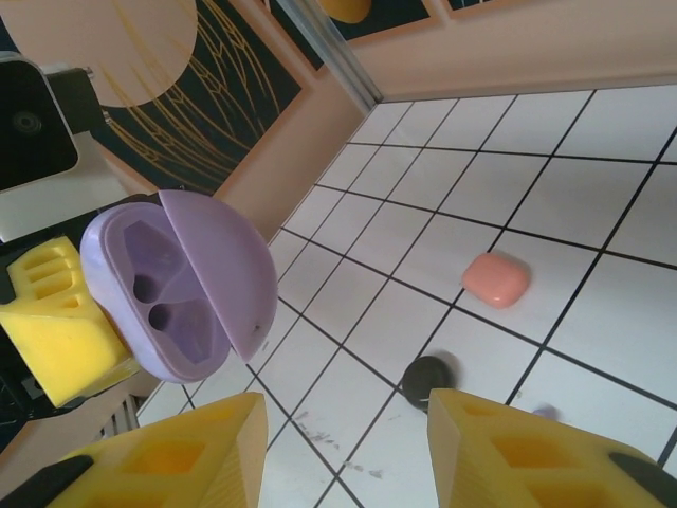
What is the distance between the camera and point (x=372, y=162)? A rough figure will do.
Maybe 0.68 meters.
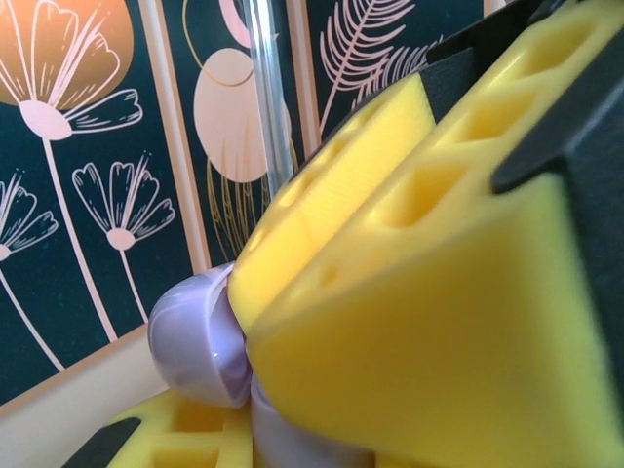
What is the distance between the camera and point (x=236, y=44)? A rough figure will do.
Maybe 0.73 meters.
